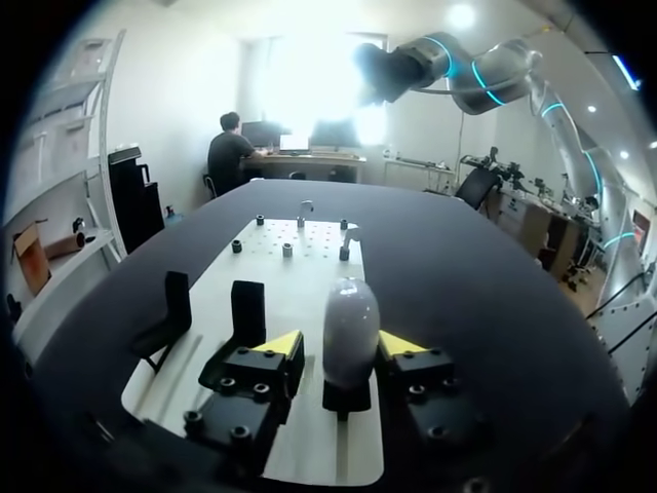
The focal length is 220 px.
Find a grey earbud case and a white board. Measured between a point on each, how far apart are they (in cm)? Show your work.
Grey earbud case: at (351, 324), depth ≈ 7.9 cm
White board: at (297, 268), depth ≈ 20.4 cm
Offset in the image plane ≈ 4.6 cm
Depth offset = 20.4 − 7.9 = 12.5 cm
Distance = √(offset in the image plane² + depth offset²) = √(4.6² + 12.5²) = 13.3 cm
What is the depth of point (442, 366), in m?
0.068
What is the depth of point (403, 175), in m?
2.316
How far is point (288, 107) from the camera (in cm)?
233.6
